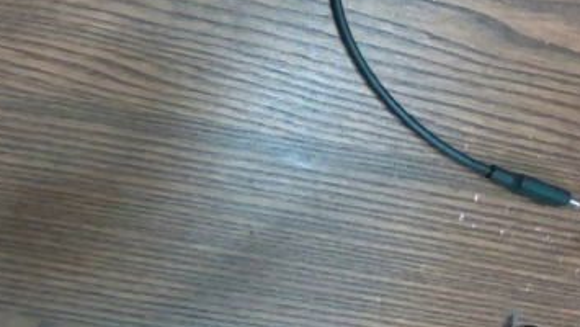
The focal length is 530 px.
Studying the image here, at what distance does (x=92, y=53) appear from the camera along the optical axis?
8.16 inches

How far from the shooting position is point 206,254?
0.219 meters

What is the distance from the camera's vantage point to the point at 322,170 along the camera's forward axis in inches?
8.89

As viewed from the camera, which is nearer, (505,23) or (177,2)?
(177,2)

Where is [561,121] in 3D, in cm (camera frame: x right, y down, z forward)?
(12.0, -1.9, 24.3)

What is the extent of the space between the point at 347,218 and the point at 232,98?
0.229ft

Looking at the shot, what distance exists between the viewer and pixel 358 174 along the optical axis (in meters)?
0.229

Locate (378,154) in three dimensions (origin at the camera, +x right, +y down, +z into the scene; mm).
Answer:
(37, -4, 230)

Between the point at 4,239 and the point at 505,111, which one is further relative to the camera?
the point at 505,111

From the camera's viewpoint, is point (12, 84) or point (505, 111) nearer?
point (12, 84)

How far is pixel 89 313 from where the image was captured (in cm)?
21.3

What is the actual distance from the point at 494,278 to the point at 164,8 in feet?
0.603

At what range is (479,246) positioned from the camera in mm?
240

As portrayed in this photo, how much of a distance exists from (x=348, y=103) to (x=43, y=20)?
128mm

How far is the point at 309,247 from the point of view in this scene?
0.744 ft

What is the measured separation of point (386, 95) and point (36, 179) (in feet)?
0.485

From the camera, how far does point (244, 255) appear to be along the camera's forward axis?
222 mm

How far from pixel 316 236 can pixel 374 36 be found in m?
0.088

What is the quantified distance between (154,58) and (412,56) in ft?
0.356

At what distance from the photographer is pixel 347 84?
8.88 inches

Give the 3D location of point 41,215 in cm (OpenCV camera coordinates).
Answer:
(-10.0, 2.1, 20.7)
